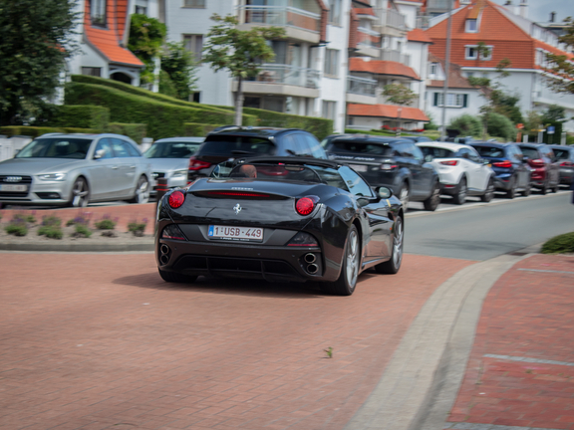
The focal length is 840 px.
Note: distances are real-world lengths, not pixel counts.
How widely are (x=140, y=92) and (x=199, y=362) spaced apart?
32877 millimetres

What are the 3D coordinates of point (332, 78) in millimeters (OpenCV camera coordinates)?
(3107, -9389, 57226)

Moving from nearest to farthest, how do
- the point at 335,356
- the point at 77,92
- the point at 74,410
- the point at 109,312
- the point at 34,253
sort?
the point at 74,410 < the point at 335,356 < the point at 109,312 < the point at 34,253 < the point at 77,92

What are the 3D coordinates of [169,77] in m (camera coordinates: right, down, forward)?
(-6.63, -7.81, 47.34)

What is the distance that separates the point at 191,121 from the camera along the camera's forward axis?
35910mm

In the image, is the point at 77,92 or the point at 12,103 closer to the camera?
the point at 12,103

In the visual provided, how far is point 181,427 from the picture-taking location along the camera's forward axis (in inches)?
178

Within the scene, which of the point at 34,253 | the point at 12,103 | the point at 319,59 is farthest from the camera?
the point at 319,59

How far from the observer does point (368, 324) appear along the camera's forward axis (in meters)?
7.42

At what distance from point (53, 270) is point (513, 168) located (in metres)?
22.2

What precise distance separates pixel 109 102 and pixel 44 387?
101 ft

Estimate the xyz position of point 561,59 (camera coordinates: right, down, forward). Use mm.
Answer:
(5065, -2877, 15372)

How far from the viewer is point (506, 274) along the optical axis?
1045cm

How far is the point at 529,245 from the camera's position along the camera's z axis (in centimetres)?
1564

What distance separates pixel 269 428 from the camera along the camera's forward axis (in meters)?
4.59

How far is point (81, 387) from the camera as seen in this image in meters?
5.16

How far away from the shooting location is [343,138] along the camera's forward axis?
19.1 meters

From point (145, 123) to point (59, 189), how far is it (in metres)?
18.8

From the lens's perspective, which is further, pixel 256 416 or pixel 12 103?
pixel 12 103

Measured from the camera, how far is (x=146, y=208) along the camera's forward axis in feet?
58.2

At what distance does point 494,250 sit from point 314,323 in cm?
796

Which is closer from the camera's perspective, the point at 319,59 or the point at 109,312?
the point at 109,312

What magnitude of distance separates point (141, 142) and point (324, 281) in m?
24.0
